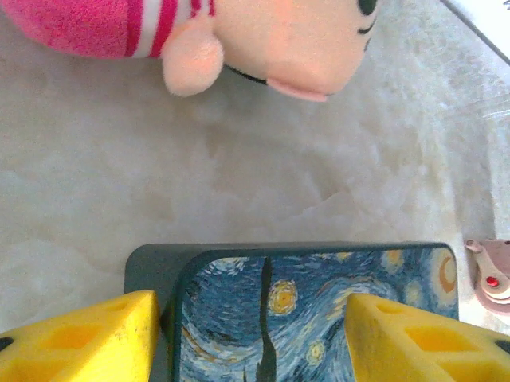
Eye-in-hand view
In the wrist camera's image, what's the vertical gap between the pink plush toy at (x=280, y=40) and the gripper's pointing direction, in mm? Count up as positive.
72
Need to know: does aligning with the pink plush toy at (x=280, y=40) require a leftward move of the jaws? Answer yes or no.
no
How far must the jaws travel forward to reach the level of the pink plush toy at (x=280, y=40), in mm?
83
